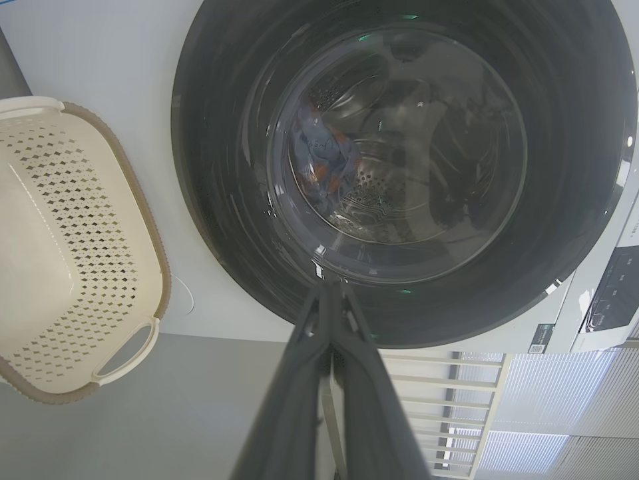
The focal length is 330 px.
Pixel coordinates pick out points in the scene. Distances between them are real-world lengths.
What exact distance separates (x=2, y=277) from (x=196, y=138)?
29.7 cm

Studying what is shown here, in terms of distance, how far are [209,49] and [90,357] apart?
0.375 meters

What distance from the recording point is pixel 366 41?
0.303m

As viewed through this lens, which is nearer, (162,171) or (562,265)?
(562,265)

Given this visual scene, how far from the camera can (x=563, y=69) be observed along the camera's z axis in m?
0.251

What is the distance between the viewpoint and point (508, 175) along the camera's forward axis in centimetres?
33.8

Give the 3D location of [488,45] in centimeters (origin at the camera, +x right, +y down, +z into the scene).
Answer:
(15.2, -17.5, 27.6)

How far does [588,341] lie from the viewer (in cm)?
43.5

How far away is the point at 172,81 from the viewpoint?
13.90 inches

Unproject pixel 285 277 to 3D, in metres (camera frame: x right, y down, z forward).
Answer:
(-0.043, 0.048, 0.420)

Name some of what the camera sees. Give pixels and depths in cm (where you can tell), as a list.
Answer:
- basket [47, 166]: 40.0 cm
- clothes [321, 153]
- door [406, 266]: 43.7 cm

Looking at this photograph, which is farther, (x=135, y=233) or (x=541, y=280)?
(x=135, y=233)

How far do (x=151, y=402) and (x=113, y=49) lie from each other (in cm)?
57.7

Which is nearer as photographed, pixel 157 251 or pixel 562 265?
pixel 562 265

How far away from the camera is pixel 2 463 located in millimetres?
376

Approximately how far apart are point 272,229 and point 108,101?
0.243 metres

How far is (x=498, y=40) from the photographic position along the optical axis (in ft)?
0.871

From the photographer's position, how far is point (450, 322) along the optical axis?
405mm
